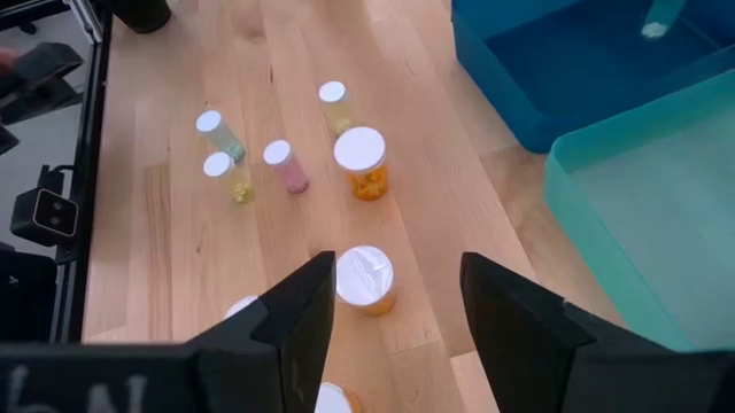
Q: If the camera's axes are x right, y down, z forward, what are the coordinates of the bottle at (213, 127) relative to the camera, in millimeters?
A: (-152, -78, 366)
